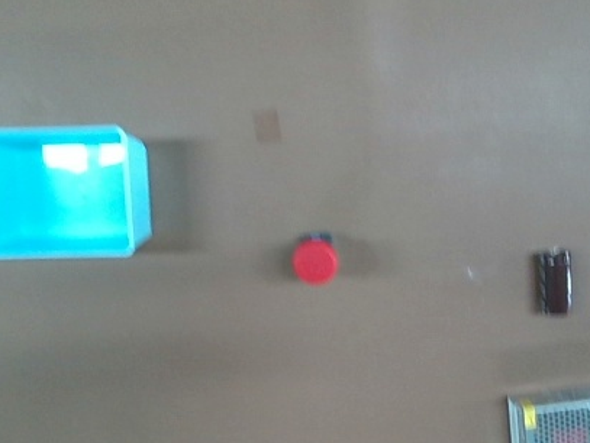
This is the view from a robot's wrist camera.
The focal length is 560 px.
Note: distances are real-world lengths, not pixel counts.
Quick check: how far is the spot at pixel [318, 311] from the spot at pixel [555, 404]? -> 24.9 cm
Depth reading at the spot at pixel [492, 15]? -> 52.6 cm
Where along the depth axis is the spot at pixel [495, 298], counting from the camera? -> 54.7 cm
